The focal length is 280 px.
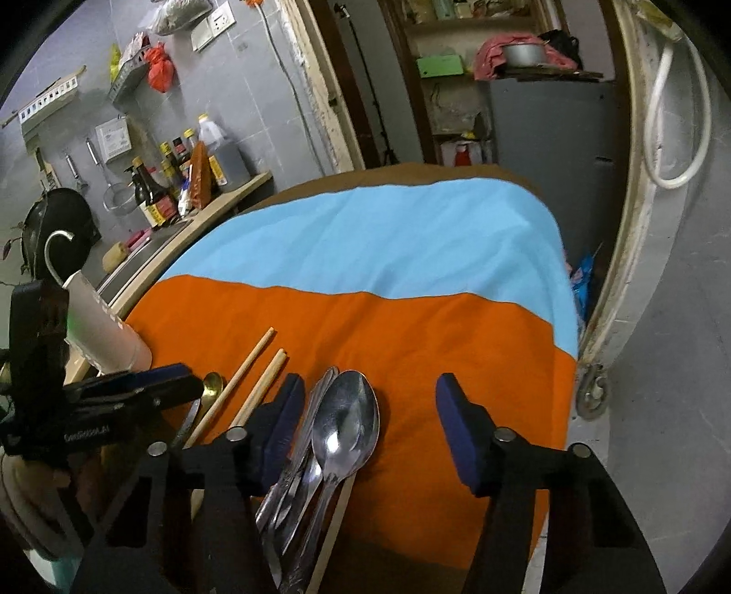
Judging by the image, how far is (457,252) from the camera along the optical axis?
202mm

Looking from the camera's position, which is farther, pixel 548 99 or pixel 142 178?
pixel 142 178

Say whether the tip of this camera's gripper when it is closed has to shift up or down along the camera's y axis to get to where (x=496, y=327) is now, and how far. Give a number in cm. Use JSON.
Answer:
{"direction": "up", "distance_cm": 2.5}

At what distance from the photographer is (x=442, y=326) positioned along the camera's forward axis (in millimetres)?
167

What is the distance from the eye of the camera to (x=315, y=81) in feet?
1.540

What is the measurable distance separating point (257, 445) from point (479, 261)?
0.180 metres

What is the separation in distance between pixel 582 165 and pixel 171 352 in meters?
1.113

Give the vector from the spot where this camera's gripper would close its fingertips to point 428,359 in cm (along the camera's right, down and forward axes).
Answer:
(3.4, -0.7, 2.8)

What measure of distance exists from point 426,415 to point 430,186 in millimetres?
226

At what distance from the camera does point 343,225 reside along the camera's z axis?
10.60 inches

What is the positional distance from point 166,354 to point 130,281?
16.17 inches

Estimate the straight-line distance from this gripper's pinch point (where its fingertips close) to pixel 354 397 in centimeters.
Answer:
1.3

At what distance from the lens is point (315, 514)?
10.7 cm

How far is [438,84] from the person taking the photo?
1.289m

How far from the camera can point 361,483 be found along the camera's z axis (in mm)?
120

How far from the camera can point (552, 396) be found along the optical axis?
13.9 centimetres

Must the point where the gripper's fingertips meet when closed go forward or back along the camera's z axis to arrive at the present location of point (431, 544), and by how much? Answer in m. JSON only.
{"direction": "back", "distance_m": 0.040}

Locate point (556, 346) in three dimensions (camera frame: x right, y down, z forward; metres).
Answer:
(0.134, 0.027, 0.167)

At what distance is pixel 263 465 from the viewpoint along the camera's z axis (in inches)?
2.61

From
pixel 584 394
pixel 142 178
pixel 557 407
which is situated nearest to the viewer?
pixel 557 407

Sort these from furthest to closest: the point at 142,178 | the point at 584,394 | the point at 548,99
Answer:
the point at 584,394
the point at 142,178
the point at 548,99

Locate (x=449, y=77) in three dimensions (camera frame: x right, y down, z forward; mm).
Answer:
(496, -1390, 1213)

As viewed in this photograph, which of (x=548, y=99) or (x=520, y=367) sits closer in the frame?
(x=520, y=367)

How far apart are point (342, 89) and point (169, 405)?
70.4 centimetres

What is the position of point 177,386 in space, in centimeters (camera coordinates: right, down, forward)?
(-12.6, 5.2, 15.0)

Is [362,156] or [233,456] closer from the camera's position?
[233,456]

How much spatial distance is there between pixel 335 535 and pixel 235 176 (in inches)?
31.22
